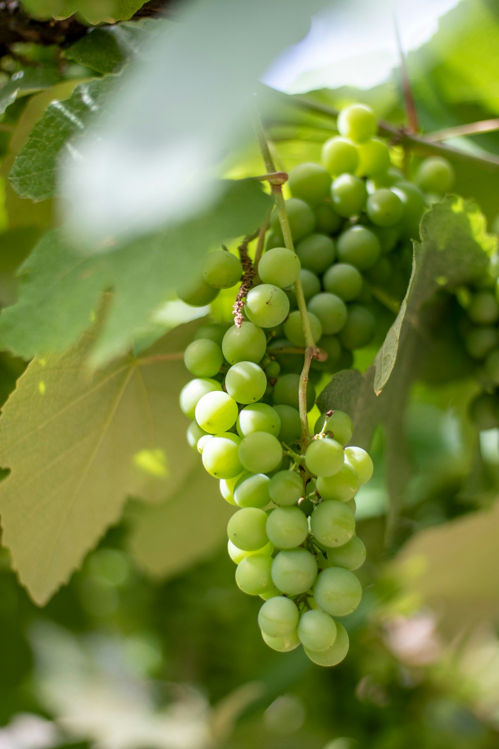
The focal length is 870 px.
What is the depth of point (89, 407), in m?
0.38
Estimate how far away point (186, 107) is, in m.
0.23
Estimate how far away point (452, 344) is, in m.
0.45
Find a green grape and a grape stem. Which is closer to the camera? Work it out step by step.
Green grape: pixel (294, 570), depth ≈ 27.8 cm
Grape stem: pixel (298, 282), depth ≈ 31.3 cm
Compare the depths: 27.8 < 31.3
Answer: green grape
